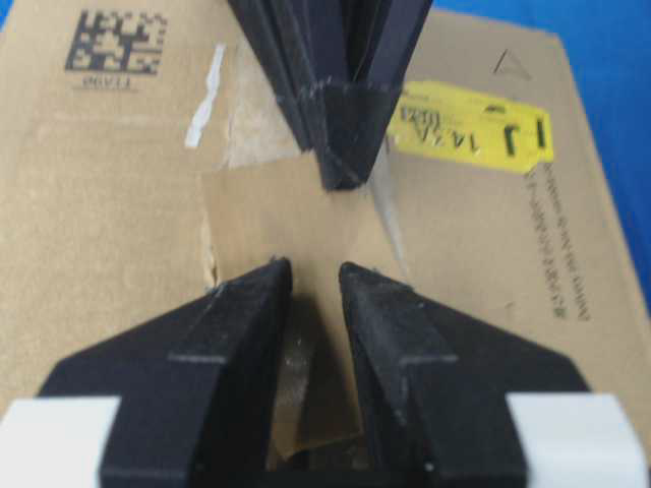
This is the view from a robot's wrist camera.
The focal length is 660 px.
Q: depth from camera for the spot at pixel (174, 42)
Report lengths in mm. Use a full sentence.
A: From where the picture was taken, the spot at pixel (174, 42) is about 225 millimeters away.
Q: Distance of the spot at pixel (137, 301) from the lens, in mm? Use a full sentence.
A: From where the picture was taken, the spot at pixel (137, 301) is about 170 millimeters away.
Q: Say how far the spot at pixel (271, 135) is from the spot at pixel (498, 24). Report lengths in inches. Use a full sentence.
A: The spot at pixel (271, 135) and the spot at pixel (498, 24) sit about 4.4 inches from each other.
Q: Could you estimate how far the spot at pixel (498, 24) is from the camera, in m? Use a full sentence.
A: The spot at pixel (498, 24) sits 0.259 meters from the camera.
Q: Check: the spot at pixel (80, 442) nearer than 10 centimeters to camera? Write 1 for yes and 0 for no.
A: 1
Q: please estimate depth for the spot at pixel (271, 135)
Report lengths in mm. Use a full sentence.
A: The depth of the spot at pixel (271, 135) is 207 millimeters.
